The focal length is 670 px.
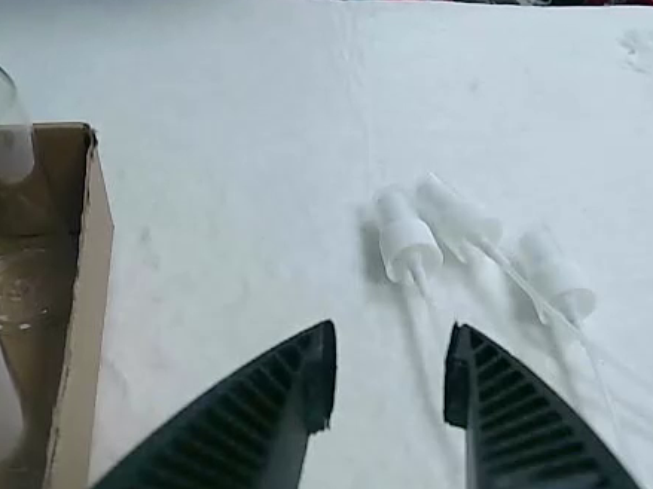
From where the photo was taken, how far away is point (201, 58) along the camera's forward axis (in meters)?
0.433

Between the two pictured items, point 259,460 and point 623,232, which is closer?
point 259,460

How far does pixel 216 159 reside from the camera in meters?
0.365

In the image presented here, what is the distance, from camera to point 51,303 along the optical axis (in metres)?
0.291

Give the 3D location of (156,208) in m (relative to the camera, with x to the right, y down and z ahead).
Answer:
(-0.084, -0.018, 0.338)

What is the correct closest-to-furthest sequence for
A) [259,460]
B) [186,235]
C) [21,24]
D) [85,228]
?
[259,460] → [85,228] → [186,235] → [21,24]

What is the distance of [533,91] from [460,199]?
0.138 m

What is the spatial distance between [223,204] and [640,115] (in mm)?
267

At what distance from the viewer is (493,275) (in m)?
0.314

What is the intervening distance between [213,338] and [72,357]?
79 millimetres

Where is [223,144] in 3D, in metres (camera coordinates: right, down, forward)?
(-0.057, -0.055, 0.375)

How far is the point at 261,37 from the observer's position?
0.454 meters

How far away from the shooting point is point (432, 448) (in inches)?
10.05

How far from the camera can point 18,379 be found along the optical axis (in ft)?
0.880

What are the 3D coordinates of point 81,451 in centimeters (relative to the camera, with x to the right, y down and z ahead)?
(-8.0, 6.8, 22.8)

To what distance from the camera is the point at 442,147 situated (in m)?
0.383

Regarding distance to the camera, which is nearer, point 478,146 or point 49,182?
point 49,182

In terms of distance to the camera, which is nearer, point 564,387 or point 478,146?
point 564,387

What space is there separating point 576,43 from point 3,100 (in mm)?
389

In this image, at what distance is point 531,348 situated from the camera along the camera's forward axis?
288 mm

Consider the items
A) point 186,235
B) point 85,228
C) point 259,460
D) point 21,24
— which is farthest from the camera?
point 21,24

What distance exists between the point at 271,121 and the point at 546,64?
19.8 cm

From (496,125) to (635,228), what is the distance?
10.3 centimetres
